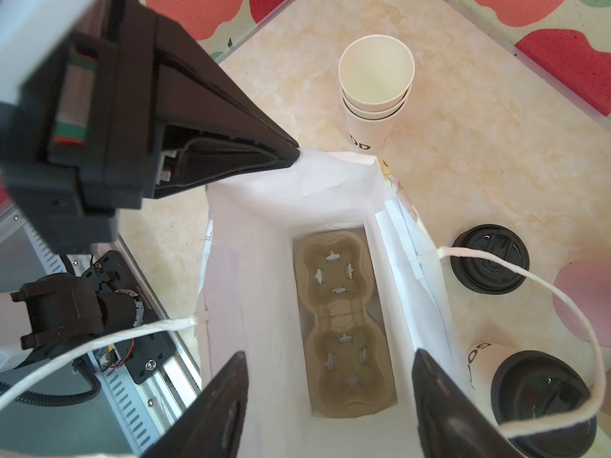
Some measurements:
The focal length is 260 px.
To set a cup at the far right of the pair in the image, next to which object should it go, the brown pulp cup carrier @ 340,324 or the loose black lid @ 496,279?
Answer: the loose black lid
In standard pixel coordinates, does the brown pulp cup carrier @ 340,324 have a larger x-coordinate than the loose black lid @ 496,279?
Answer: no
